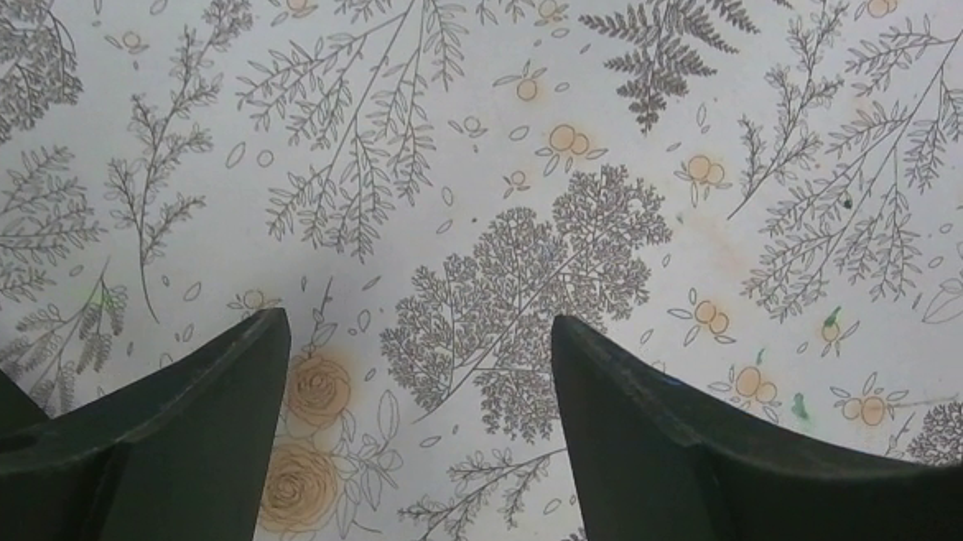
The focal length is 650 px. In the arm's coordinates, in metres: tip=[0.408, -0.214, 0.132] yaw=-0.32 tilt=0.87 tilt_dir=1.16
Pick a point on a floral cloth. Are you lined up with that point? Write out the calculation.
Floral cloth: pixel (433, 102)
Where the gripper would land, going straight down: (393, 291)
Error right in the picture ≈ 0.016 m
Error up in the picture ≈ 0.075 m
Picture right, in the arm's axes = (cos(yaw), sin(yaw)) = (cos(-0.32), sin(-0.32)) = (0.949, -0.315)
Picture up, in the arm's axes = (-sin(yaw), cos(yaw)) = (0.315, 0.949)
Move = error right * picture right + error up * picture up = 0.016 * (0.949, -0.315) + 0.075 * (0.315, 0.949) = (0.039, 0.066) m
Goal = tip + move = (0.408, -0.214) + (0.039, 0.066) = (0.447, -0.148) m
Length of the move = sqrt(0.039^2 + 0.066^2) = 0.077 m
Lined up (within 0.02 m)? 0.077 >= 0.02, so no
